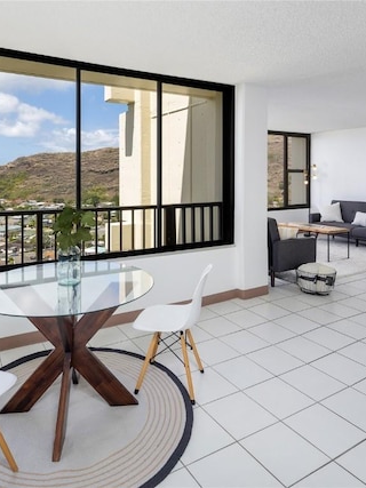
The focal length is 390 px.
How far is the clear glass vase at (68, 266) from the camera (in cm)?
264.6
